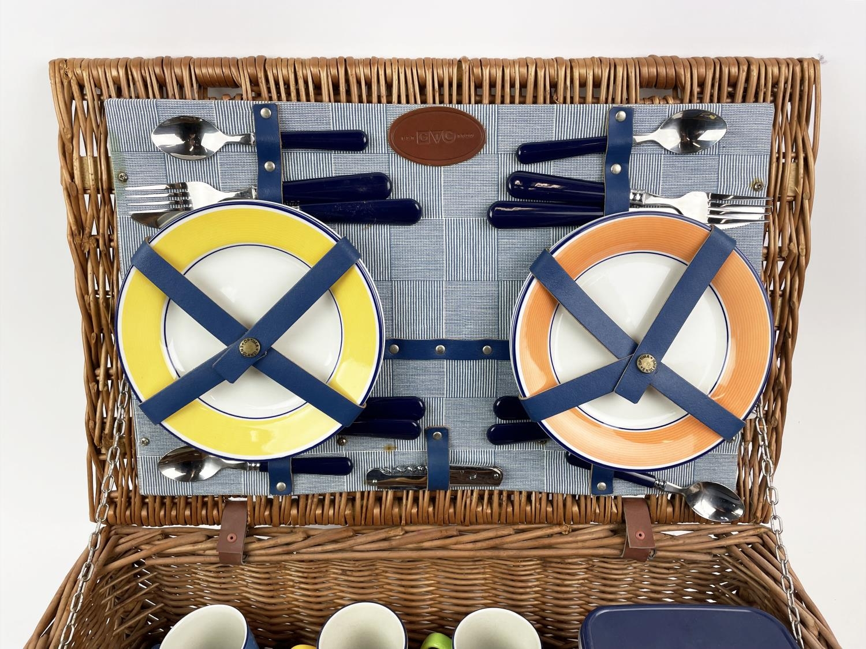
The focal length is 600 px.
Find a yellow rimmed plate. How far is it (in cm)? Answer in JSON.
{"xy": [247, 292], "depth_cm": 45.1}
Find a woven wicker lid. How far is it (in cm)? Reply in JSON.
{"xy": [418, 87], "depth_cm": 44.9}
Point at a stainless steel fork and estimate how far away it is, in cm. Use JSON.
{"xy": [289, 192], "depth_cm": 45.4}
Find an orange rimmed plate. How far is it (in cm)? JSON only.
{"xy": [633, 303], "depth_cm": 45.3}
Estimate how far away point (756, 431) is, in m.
0.511
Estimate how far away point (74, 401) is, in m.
0.552
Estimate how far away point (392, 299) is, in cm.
47.7
